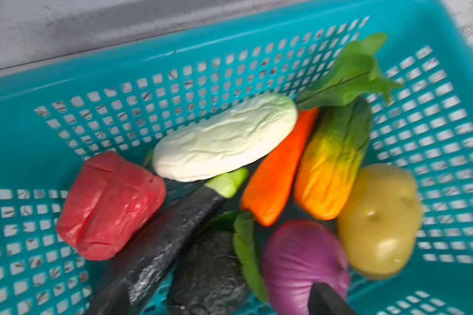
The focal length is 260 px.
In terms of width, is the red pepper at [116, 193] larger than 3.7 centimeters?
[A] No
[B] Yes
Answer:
B
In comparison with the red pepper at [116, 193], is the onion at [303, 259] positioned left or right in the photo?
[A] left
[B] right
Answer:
B
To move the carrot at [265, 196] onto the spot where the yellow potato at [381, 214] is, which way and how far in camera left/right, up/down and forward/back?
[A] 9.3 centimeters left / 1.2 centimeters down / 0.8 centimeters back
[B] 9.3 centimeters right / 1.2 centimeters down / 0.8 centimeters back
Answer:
B
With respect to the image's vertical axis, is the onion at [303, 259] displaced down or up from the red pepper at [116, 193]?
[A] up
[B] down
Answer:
B
